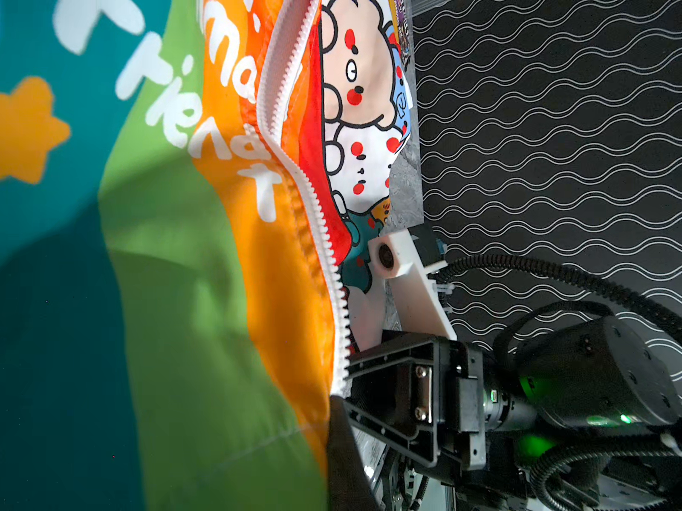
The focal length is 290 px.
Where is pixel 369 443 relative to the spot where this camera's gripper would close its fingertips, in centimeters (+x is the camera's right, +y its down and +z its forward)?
(3.6, 14.7, 23.2)

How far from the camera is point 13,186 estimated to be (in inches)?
2.30

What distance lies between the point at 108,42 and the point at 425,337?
0.616 feet

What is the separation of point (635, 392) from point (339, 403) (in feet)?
0.596

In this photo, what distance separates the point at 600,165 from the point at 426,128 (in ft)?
1.085

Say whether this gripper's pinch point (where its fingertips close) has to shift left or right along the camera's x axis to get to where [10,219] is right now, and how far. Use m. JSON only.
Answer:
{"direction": "left", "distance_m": 0.067}

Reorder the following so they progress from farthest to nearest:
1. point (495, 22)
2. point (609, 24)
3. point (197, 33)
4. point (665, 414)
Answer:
1. point (495, 22)
2. point (609, 24)
3. point (665, 414)
4. point (197, 33)

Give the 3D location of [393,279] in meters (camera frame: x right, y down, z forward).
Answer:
(0.039, 0.016, 0.224)

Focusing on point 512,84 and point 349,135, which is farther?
point 512,84

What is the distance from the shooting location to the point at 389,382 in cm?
19.1

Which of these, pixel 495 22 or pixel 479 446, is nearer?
pixel 479 446

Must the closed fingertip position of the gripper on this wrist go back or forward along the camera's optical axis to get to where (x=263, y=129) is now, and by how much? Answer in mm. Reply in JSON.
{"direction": "forward", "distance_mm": 57}

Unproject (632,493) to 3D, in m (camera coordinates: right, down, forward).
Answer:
(0.213, 0.163, 0.232)

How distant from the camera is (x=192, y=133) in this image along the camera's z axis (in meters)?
0.109

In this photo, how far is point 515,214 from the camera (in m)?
0.606

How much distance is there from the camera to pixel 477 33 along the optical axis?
1.994ft

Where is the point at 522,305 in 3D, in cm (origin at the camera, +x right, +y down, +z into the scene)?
(37.4, 9.5, 61.8)

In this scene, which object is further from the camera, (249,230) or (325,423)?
(249,230)

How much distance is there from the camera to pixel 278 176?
4.99 inches

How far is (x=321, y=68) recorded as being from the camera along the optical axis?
7.76 inches

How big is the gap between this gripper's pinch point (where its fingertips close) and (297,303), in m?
0.032

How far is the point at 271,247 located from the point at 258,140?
6.7 centimetres

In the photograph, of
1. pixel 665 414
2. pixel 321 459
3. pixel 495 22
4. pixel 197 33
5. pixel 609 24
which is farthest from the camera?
pixel 495 22

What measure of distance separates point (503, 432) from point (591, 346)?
0.093m

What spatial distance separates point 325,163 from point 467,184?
521 millimetres

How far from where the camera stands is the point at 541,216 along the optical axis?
585mm

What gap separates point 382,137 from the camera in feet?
0.747
